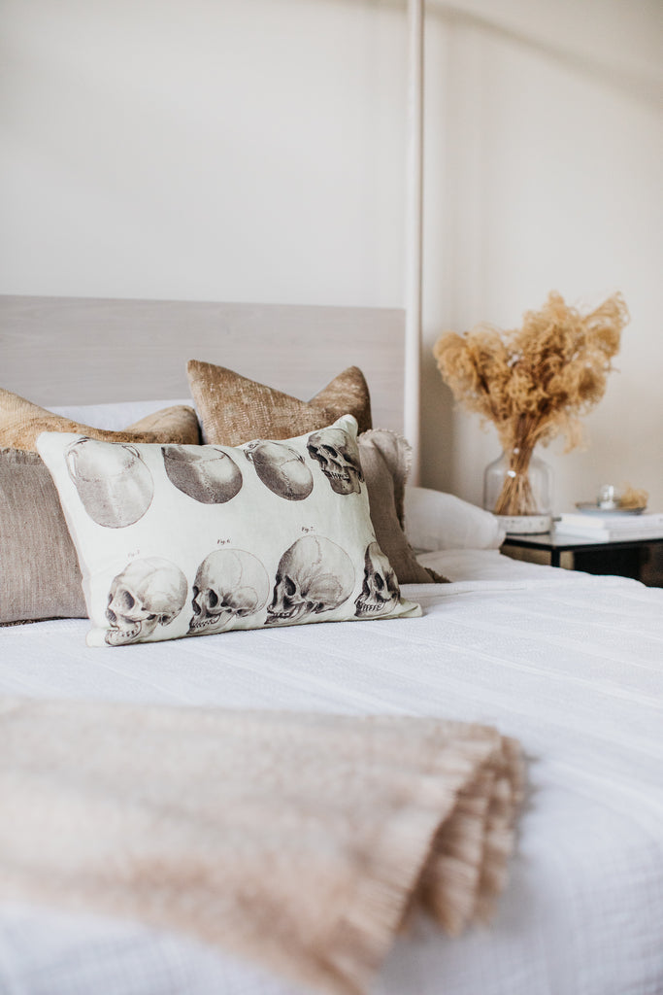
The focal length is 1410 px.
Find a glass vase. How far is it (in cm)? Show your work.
Pixel: (519, 491)
Edges: (506, 451), (533, 531)
Span in the image = sqrt((533 - 506)**2 + (531 - 451)**2) = 84 px
Physical span ~ 21.4 cm
Depth = focal length * physical span / span in the image = 1410 * 21.4 / 84 = 359.2 cm
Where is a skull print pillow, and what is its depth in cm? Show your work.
Pixel: (221, 534)
Edges: (67, 523), (382, 552)
Span in the image = sqrt((382 - 67)**2 + (552 - 523)**2) = 316 px
Physical span ~ 53.1 cm
Depth = focal length * physical span / span in the image = 1410 * 53.1 / 316 = 236.9 cm
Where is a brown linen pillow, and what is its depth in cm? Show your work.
Pixel: (268, 405)
Edges: (197, 405), (370, 407)
Span in the image = sqrt((370 - 197)**2 + (407 - 405)**2) = 173 px
Physical span ~ 34.6 cm
Depth = focal length * physical span / span in the image = 1410 * 34.6 / 173 = 282.0 cm
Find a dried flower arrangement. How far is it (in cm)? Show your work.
Pixel: (533, 380)
Edges: (495, 511), (614, 294)
Span in the image = sqrt((614 - 495)**2 + (511 - 294)**2) = 247 px
Physical span ~ 60.7 cm
Depth = focal length * physical span / span in the image = 1410 * 60.7 / 247 = 346.5 cm
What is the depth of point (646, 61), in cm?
404.7
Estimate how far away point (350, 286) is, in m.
3.539
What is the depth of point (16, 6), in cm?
309.0
